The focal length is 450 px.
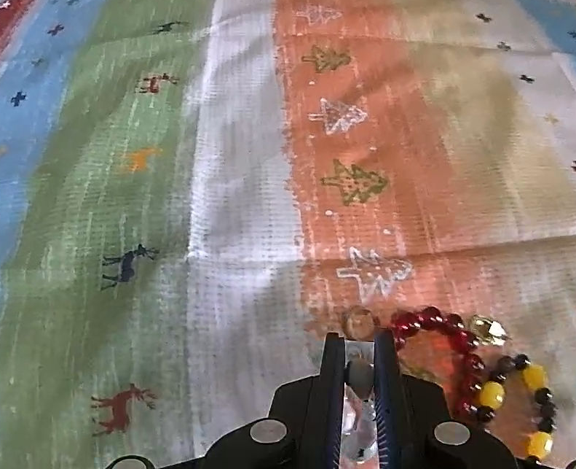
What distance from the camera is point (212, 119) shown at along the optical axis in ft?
1.022

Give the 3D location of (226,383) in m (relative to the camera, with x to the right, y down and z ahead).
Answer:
(-0.031, 0.072, 0.210)

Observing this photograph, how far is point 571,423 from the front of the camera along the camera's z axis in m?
0.195

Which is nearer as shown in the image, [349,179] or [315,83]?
[349,179]

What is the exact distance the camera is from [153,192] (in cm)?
27.2

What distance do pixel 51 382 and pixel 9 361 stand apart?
3.2 centimetres

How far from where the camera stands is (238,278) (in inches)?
9.56

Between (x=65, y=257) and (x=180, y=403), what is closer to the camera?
(x=180, y=403)

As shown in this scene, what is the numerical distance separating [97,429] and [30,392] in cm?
4.5

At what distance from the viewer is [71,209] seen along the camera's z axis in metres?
0.263

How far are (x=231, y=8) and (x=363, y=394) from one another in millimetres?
394

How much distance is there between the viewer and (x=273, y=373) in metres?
0.214

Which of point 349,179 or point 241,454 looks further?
point 349,179

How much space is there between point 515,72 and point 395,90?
136mm

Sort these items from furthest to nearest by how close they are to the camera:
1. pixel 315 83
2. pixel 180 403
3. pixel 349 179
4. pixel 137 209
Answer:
1. pixel 315 83
2. pixel 349 179
3. pixel 137 209
4. pixel 180 403

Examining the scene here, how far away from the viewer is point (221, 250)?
252 mm

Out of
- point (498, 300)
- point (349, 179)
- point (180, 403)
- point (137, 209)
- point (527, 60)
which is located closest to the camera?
point (180, 403)

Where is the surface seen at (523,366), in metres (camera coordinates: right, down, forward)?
(0.127, 0.073, 0.213)

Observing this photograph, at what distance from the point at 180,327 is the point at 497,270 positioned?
187mm

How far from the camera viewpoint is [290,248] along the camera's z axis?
25.6 cm

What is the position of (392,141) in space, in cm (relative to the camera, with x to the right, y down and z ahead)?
(7.3, -6.6, 30.7)

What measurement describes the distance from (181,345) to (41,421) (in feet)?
0.291

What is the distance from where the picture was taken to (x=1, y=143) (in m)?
0.297
